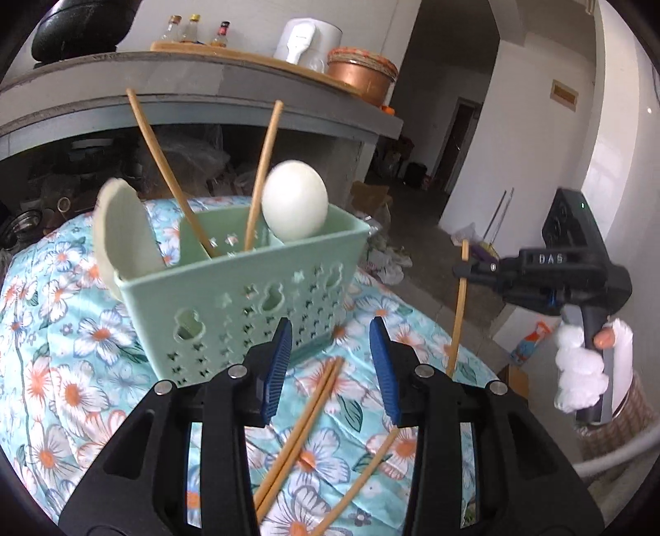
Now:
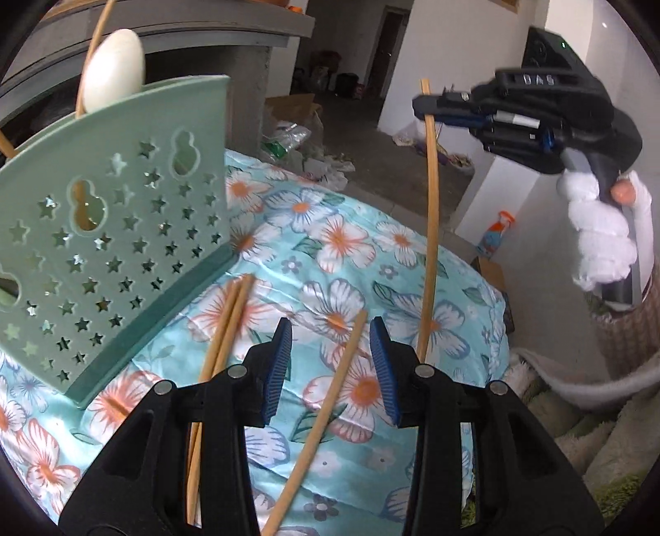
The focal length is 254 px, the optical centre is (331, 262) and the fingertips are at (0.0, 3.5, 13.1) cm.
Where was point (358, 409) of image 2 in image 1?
[399, 458]
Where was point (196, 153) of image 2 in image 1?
[340, 275]
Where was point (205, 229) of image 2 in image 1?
[323, 321]
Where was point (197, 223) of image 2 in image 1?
[321, 317]
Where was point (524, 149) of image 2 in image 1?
[534, 301]
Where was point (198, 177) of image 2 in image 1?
[335, 289]
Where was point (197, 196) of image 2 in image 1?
[329, 301]
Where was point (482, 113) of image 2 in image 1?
[504, 280]
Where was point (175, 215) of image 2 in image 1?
[313, 311]
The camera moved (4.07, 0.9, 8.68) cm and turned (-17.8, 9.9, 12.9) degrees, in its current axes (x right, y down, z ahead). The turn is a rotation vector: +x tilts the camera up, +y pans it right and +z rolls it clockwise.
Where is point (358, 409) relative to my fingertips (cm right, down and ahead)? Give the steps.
Match in image 1: (399, 458)
Lens distortion: too large to triangulate
Depth by eye ≈ 13.7 cm
Right of the camera ≈ 1.7 cm
Down from the camera ≈ 9.1 cm
From the fingertips = (right, down, depth) - fingertips = (1.7, 9.1, 13.7) - (0.0, 3.5, 13.1) = (1.7, 5.6, 0.6) cm
Would the fingertips close on that exact spot? no
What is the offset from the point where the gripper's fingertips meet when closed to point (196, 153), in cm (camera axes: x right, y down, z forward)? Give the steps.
Match in image 1: (340, 275)
Lens distortion: too large to triangulate
Depth by eye ≈ 11.7 cm
Right of the camera ≈ -7.5 cm
Down from the camera ≈ -6.1 cm
From the fingertips = (right, down, depth) - fingertips = (-7.5, -6.1, 11.7) - (0.0, 3.5, 13.1) = (-7.5, -9.6, -1.4) cm
Would the fingertips close on that exact spot? no
